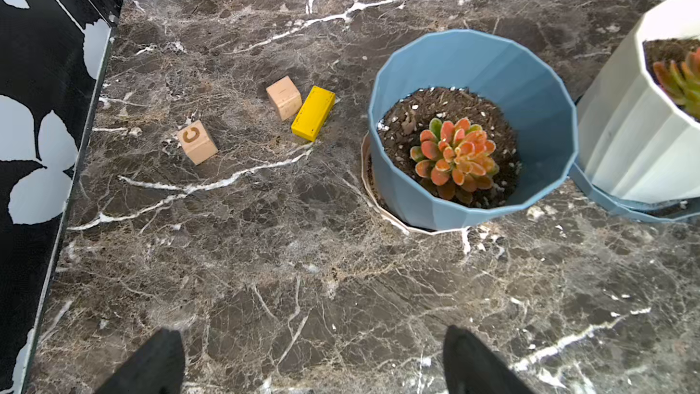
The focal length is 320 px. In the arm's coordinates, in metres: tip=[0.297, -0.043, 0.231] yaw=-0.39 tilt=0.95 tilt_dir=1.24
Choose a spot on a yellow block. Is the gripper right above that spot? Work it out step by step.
Yellow block: pixel (318, 104)
Where the gripper would land: (334, 338)
Gap right in the picture ≈ -0.010 m
Gap up in the picture ≈ 0.223 m
Picture right, in the arm's axes = (cos(yaw), sin(yaw)) = (cos(-0.39), sin(-0.39)) = (0.925, -0.380)
Picture up, in the arm's axes = (-sin(yaw), cos(yaw)) = (0.380, 0.925)
Move = gap right * picture right + gap up * picture up = -0.010 * (0.925, -0.380) + 0.223 * (0.380, 0.925) = (0.075, 0.210) m
New position = tip + move = (0.297, -0.043) + (0.075, 0.210) = (0.372, 0.167) m
Length of the move = sqrt(0.075^2 + 0.210^2) = 0.223 m
Lined up (within 0.02 m)? 0.223 >= 0.02, so no
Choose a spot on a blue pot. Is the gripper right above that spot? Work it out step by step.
Blue pot: pixel (462, 58)
Where the gripper would land: (334, 338)
Gap right in the picture ≈ 0.117 m
Gap up in the picture ≈ 0.194 m
Picture right, in the arm's axes = (cos(yaw), sin(yaw)) = (cos(-0.39), sin(-0.39)) = (0.925, -0.380)
Picture up, in the arm's axes = (-sin(yaw), cos(yaw)) = (0.380, 0.925)
Move = gap right * picture right + gap up * picture up = 0.117 * (0.925, -0.380) + 0.194 * (0.380, 0.925) = (0.182, 0.135) m
New position = tip + move = (0.297, -0.043) + (0.182, 0.135) = (0.479, 0.092) m
Length of the move = sqrt(0.182^2 + 0.135^2) = 0.227 m
Lined up (within 0.02 m)? 0.227 >= 0.02, so no
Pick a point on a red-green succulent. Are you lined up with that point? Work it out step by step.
Red-green succulent: pixel (456, 166)
Where the gripper would land: (334, 338)
Gap right in the picture ≈ 0.099 m
Gap up in the picture ≈ 0.108 m
Picture right, in the arm's axes = (cos(yaw), sin(yaw)) = (cos(-0.39), sin(-0.39)) = (0.925, -0.380)
Picture up, in the arm's axes = (-sin(yaw), cos(yaw)) = (0.380, 0.925)
Move = gap right * picture right + gap up * picture up = 0.099 * (0.925, -0.380) + 0.108 * (0.380, 0.925) = (0.133, 0.062) m
New position = tip + move = (0.297, -0.043) + (0.133, 0.062) = (0.430, 0.019) m
Length of the move = sqrt(0.133^2 + 0.062^2) = 0.147 m
Lined up (within 0.02 m)? 0.147 >= 0.02, so no
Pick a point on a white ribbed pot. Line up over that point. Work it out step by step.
White ribbed pot: pixel (652, 157)
Where the gripper would land: (334, 338)
Gap right in the picture ≈ 0.243 m
Gap up in the picture ≈ 0.112 m
Picture right, in the arm's axes = (cos(yaw), sin(yaw)) = (cos(-0.39), sin(-0.39)) = (0.925, -0.380)
Picture up, in the arm's axes = (-sin(yaw), cos(yaw)) = (0.380, 0.925)
Move = gap right * picture right + gap up * picture up = 0.243 * (0.925, -0.380) + 0.112 * (0.380, 0.925) = (0.267, 0.011) m
New position = tip + move = (0.297, -0.043) + (0.267, 0.011) = (0.564, -0.032) m
Length of the move = sqrt(0.267^2 + 0.011^2) = 0.267 m
Lined up before moving (within 0.02 m)? 0.267 >= 0.02, so no
